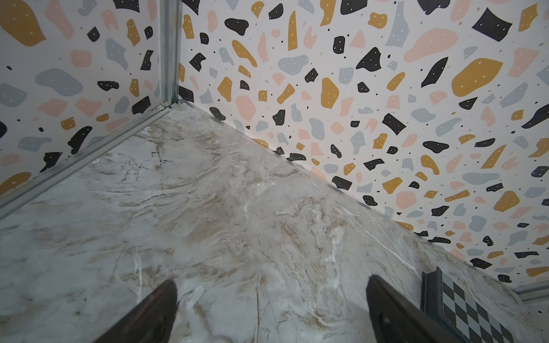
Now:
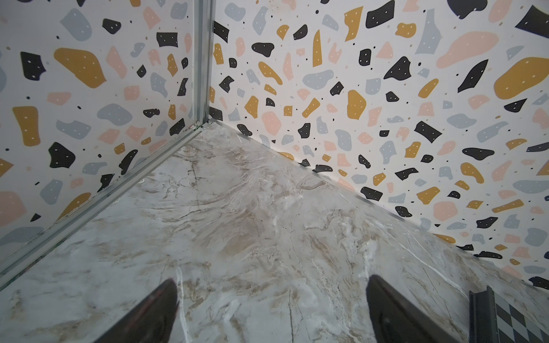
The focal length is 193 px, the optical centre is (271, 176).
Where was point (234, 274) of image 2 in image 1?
[200, 260]
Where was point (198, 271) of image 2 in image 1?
[159, 258]
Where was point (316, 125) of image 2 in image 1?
[291, 112]
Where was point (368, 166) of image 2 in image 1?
[339, 156]
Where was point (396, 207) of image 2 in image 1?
[364, 196]
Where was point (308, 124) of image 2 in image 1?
[283, 111]
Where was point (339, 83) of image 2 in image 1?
[313, 70]
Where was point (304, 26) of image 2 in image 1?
[280, 5]
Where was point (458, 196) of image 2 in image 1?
[417, 187]
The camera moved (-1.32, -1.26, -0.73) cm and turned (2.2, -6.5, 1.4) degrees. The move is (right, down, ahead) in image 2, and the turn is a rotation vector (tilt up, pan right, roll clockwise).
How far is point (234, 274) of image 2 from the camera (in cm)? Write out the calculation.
In image 1: (200, 260)
Lens distortion: small, but non-square pixels can throw off triangulation
Depth ≈ 30.5 cm
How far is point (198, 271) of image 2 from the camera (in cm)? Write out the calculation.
In image 1: (159, 258)
Lens distortion: small, but non-square pixels can throw off triangulation
Depth ≈ 29.2 cm
